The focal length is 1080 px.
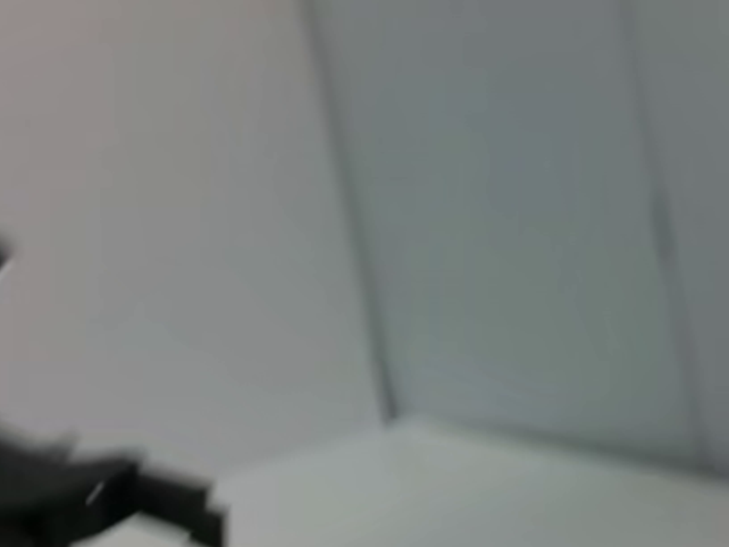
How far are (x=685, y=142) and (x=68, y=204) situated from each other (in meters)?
0.485

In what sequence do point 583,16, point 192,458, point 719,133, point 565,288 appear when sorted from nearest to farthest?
point 719,133, point 583,16, point 565,288, point 192,458

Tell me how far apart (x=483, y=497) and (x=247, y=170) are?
384mm

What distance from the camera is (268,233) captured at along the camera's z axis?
0.980 m

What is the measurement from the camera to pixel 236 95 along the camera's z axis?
0.962 meters

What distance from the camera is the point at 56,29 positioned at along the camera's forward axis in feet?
2.898

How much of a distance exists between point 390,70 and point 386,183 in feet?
0.342

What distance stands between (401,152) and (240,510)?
34.2 cm

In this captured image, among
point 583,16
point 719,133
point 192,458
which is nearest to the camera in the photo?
point 719,133

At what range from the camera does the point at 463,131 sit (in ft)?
2.862

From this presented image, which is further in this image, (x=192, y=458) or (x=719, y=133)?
(x=192, y=458)

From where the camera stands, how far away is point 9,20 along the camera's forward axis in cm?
86.6

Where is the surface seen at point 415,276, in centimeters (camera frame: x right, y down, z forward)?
(4.6, 0.2, 98.8)

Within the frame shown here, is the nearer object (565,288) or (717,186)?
(717,186)

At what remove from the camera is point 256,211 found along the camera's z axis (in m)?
0.973

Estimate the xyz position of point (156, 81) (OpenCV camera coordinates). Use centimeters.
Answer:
(-17.1, -15.8, 92.5)

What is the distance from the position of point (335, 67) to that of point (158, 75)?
6.63 inches

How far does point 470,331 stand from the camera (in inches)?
36.88

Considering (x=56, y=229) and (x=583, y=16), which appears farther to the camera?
(x=56, y=229)

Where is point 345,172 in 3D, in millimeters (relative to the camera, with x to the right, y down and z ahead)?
(-17, -94, 1019)

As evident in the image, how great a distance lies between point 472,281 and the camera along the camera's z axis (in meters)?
0.915

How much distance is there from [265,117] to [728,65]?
45.2 cm

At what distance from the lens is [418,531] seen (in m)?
0.696
